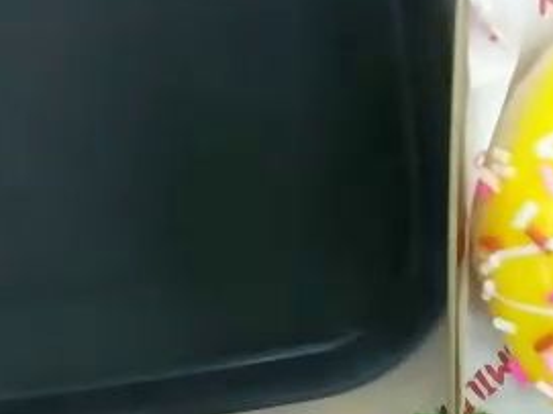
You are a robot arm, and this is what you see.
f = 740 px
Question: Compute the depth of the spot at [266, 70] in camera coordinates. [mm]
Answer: ~251 millimetres

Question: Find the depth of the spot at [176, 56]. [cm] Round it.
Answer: ~25 centimetres

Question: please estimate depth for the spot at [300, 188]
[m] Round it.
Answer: ~0.26 metres

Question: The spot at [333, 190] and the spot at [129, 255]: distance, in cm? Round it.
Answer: ~8 centimetres

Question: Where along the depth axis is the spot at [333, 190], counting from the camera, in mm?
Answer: ~262 millimetres

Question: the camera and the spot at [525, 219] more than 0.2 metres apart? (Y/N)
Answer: N

